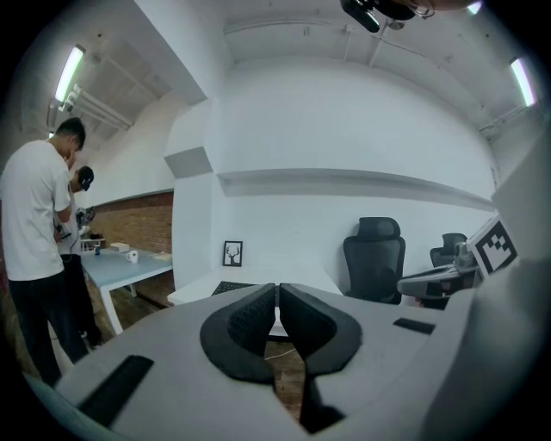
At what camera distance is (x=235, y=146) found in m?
0.899

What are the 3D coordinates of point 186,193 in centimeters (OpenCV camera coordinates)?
(-71.4, -20.6, 89.8)

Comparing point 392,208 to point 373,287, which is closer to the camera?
point 373,287

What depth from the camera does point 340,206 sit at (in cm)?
95.0

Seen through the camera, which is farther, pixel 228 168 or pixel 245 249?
pixel 245 249

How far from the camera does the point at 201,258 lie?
84.5 cm

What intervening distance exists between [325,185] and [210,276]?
1.044 m

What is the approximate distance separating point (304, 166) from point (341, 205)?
1.377ft

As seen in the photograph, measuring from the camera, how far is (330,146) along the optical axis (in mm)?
822

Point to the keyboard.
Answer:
(229, 288)

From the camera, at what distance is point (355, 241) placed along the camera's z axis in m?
0.837

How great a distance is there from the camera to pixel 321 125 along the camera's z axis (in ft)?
2.741

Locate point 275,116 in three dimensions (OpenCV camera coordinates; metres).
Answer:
(-0.006, -0.821, 0.878)

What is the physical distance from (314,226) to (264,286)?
92.0 cm

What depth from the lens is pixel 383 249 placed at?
30.27 inches

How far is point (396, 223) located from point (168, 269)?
1.855 metres

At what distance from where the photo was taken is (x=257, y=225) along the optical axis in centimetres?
101.1
